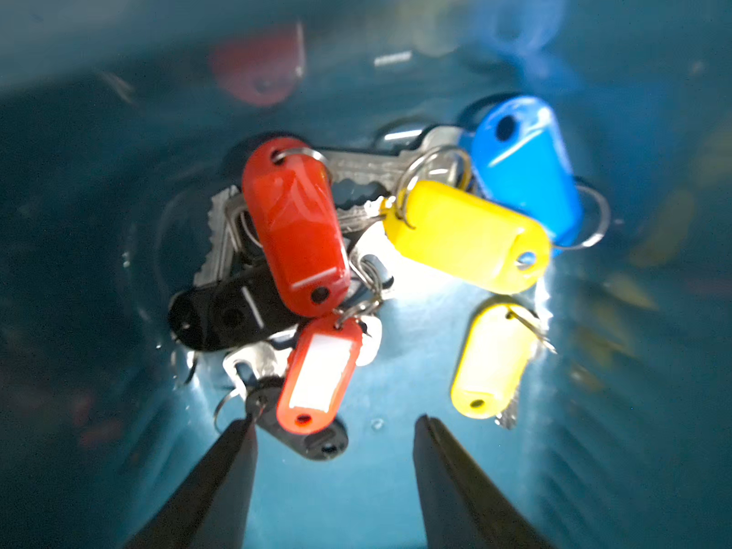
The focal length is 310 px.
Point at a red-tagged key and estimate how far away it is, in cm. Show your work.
Position in the image: (286, 189)
Edge pixels: (272, 140), (325, 313)
Span in pixels = √((325 − 272)² + (313 − 140)²) = 181 px
Real span ≈ 4.7 cm
Distance = focal length × real span ÷ span in pixels = 310 × 4.7 ÷ 181 = 8.0 cm
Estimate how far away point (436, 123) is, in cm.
8.4
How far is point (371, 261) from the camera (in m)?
0.096
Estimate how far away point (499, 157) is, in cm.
7.8
